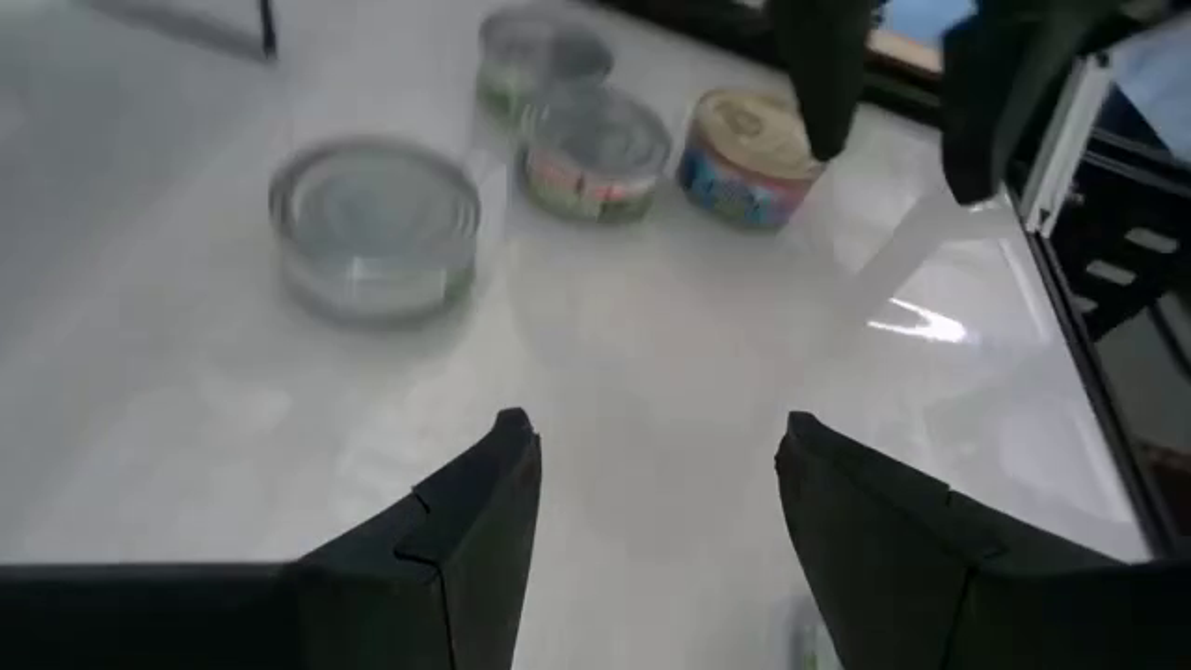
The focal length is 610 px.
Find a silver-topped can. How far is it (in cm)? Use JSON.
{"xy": [598, 138], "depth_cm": 32.4}
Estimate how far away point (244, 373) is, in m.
0.231
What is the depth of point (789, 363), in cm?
30.3
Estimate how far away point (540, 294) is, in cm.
29.1
